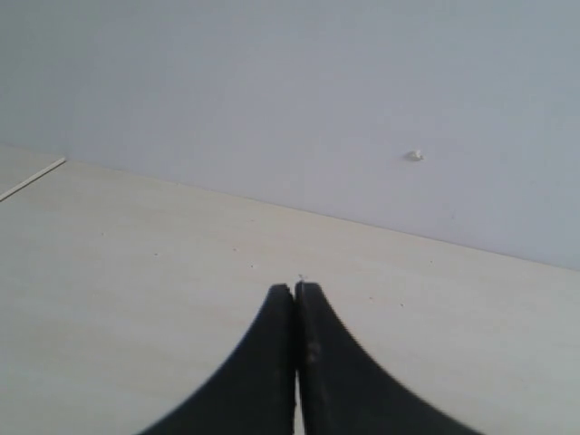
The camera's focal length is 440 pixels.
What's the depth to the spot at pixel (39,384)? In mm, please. around 326 mm
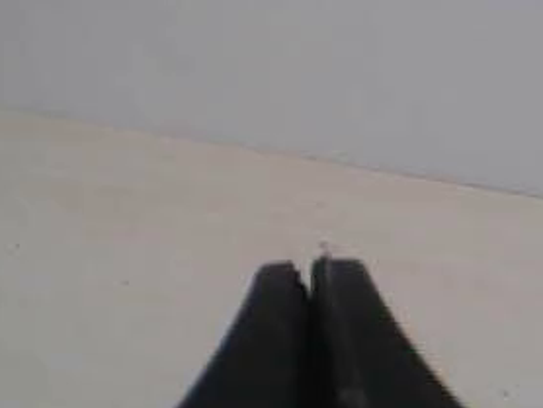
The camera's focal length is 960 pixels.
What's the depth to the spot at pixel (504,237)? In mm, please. around 646 mm
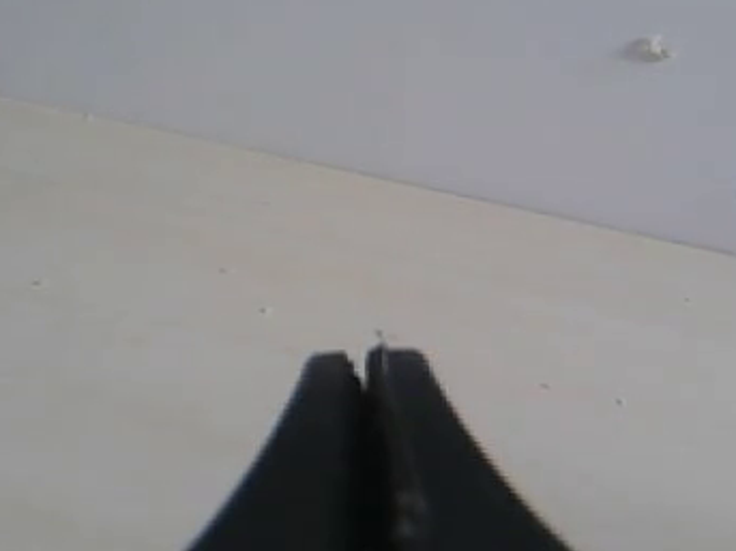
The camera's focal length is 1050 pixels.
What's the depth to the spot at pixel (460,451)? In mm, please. around 95 mm
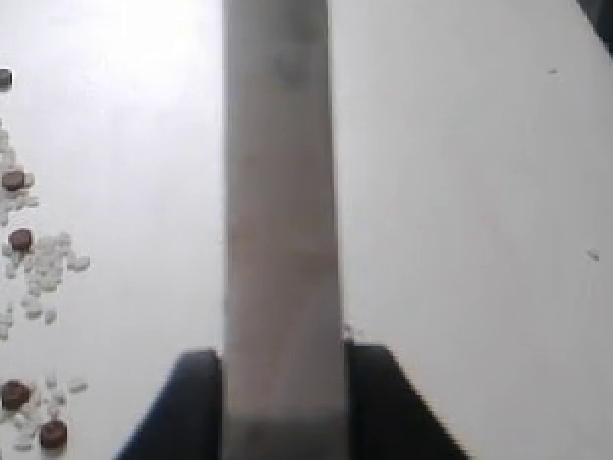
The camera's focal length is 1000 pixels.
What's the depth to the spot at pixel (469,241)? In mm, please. around 337 mm
